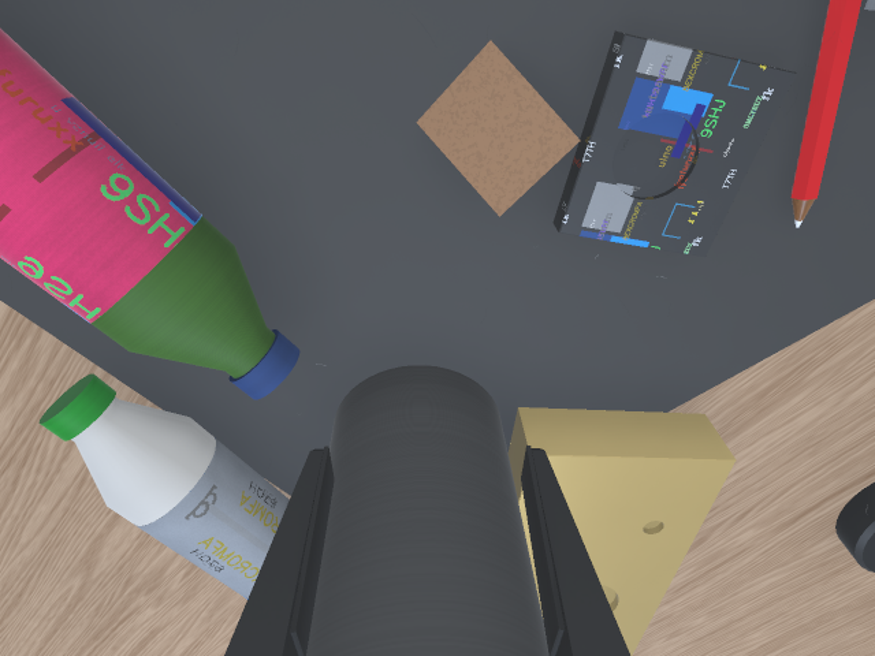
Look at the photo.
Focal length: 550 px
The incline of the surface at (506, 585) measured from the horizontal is 90 deg.
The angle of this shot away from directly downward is 33 deg.
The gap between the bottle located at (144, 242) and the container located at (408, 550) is 0.045 m.
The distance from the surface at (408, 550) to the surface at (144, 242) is 0.142 m.
